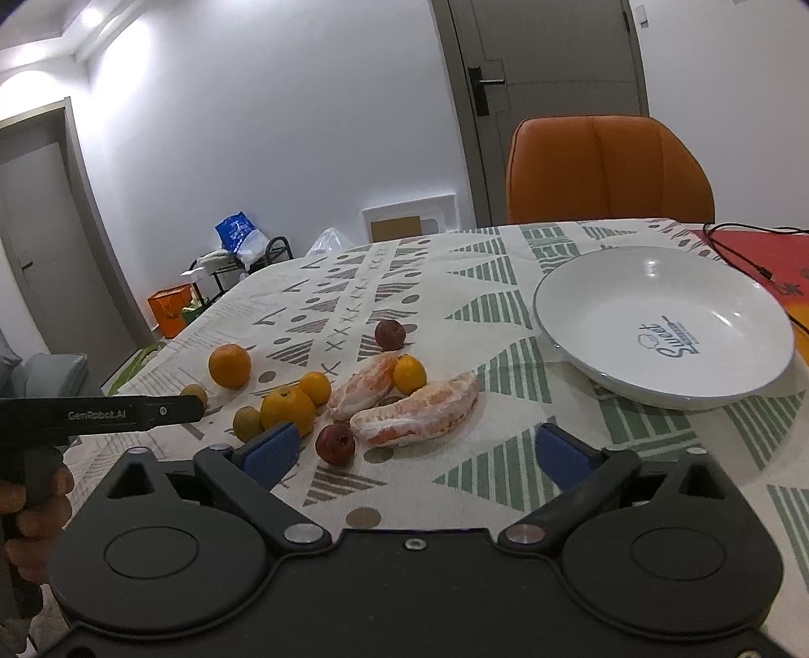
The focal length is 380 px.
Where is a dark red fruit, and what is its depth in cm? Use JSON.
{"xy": [335, 444], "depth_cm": 21.4}
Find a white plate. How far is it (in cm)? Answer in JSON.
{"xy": [667, 327], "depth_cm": 25.2}
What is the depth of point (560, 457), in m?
0.109
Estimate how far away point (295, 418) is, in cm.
23.6
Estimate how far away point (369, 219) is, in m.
1.760
